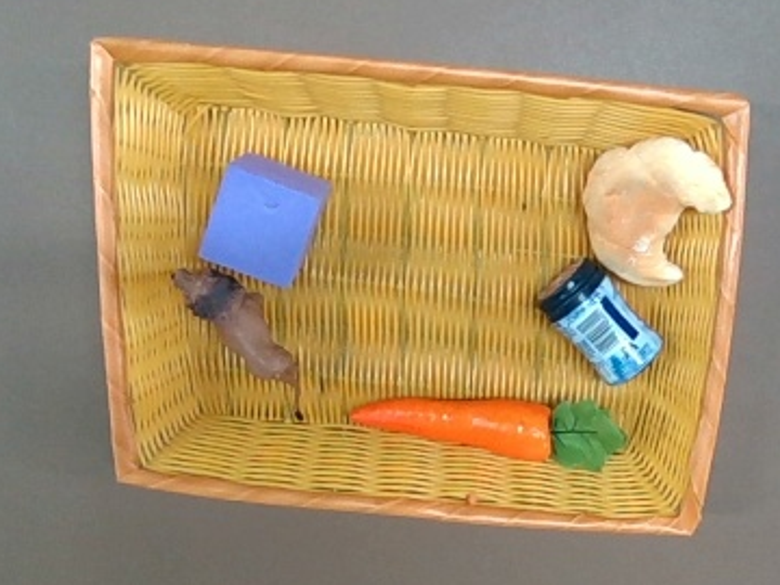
[request] Suppose a hand passes sideways just in front of the lens, blocking the purple cube seen at (267, 206) later than the carrot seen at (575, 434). From which side, right or left, did it enter?
[reply] right
[request] If this image had been mistakenly mirrored left-to-right, on which side of the carrot would the purple cube seen at (267, 206) appear, right or left?
[reply] right
[request] Which would you need a smaller bag to carry, the purple cube seen at (267, 206) or the yellow basket seen at (456, 167)?
[reply] the purple cube
